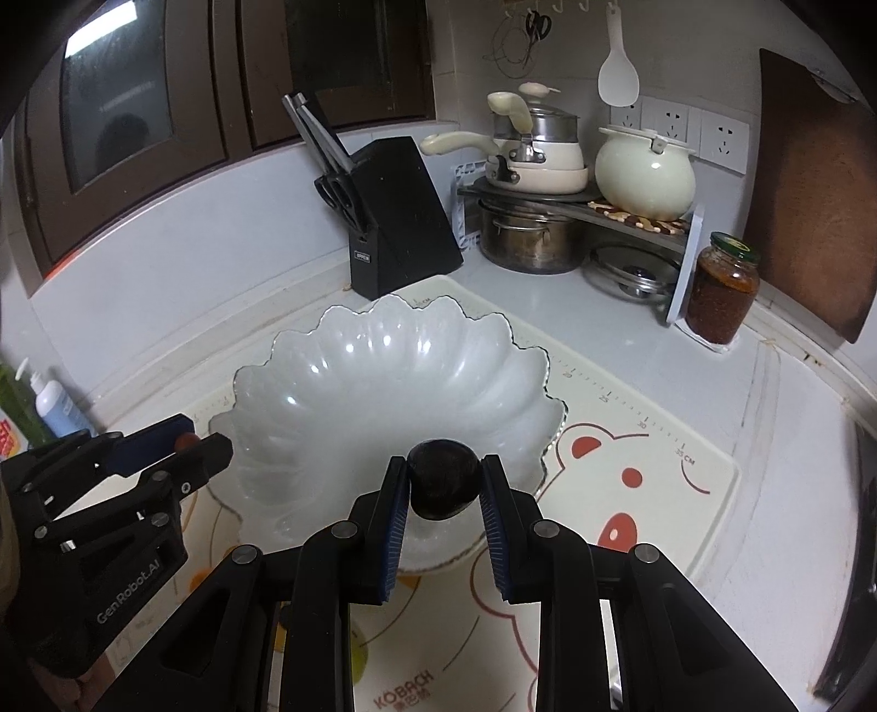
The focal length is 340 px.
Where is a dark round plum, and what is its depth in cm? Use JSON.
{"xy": [443, 486], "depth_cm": 10.5}
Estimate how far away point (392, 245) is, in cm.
43.4
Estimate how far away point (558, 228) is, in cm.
46.3
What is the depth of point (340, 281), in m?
0.522
